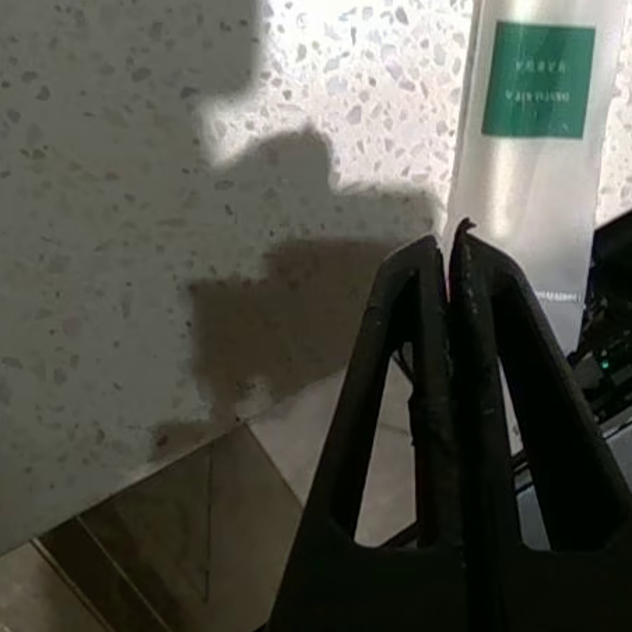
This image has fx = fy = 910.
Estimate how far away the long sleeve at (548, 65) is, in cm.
23.7
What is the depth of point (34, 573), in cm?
56.2
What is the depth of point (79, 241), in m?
0.236
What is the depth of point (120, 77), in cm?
22.3
